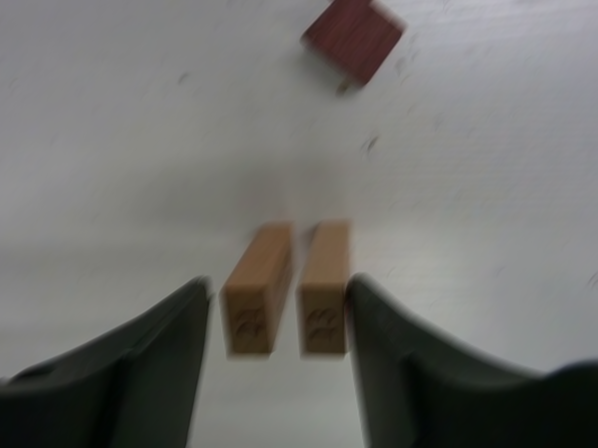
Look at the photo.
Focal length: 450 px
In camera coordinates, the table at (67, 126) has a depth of 20.5 centimetres.
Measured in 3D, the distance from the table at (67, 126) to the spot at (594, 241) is 24.6 centimetres.
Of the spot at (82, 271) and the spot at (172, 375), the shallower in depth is the spot at (172, 375).
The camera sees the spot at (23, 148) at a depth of 21.0 centimetres.
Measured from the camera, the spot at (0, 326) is 23.9 centimetres away.
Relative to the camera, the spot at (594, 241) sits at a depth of 19.8 centimetres.
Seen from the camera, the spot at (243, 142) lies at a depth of 20.0 centimetres.
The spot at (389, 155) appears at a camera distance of 19.6 centimetres.
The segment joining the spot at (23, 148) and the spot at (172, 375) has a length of 16.8 centimetres.
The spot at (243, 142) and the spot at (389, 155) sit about 6.5 centimetres from each other.
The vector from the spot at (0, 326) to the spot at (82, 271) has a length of 6.4 centimetres.
